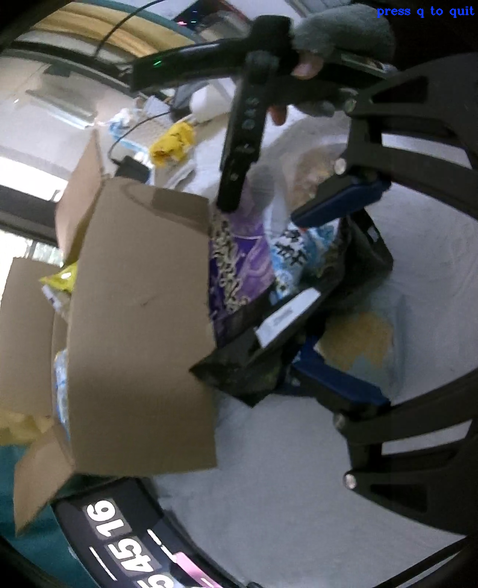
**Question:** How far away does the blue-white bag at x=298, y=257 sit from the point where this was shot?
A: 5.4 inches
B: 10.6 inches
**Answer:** A

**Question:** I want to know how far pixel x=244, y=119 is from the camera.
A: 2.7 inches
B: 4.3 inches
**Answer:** B

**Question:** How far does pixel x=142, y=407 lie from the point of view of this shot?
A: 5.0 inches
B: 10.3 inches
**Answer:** A

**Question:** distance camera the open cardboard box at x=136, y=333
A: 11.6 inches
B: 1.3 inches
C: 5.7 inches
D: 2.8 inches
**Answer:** C

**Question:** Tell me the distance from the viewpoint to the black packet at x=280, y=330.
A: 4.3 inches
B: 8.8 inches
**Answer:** A

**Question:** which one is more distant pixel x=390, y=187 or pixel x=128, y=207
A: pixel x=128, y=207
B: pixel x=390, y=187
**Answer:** A

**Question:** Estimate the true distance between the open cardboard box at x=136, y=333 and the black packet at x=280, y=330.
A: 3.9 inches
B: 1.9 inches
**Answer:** A

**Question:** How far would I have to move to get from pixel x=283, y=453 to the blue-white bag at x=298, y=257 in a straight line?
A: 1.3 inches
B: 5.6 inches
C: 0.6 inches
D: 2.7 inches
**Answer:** B

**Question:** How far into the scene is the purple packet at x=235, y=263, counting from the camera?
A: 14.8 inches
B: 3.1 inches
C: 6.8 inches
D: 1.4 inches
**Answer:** C

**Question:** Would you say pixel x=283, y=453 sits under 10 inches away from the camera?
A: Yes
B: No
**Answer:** A

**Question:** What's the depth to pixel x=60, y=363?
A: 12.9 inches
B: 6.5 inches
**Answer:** B

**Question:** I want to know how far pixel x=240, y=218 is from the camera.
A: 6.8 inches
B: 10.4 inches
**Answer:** A

